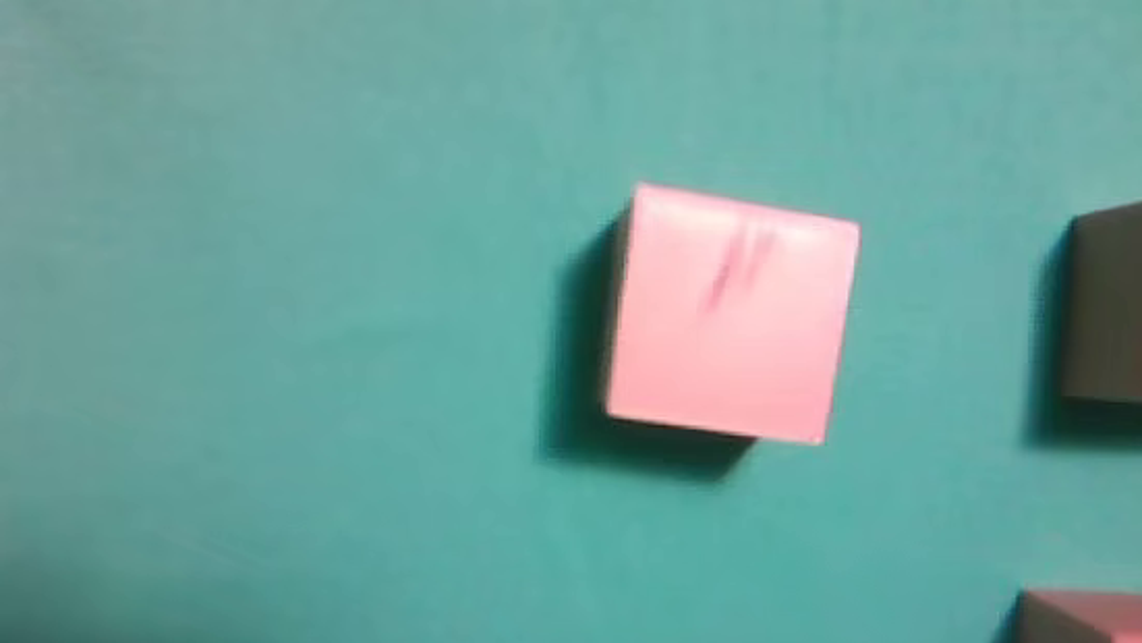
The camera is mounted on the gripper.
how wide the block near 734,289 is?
1.1 inches
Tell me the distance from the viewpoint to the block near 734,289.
5.0 inches
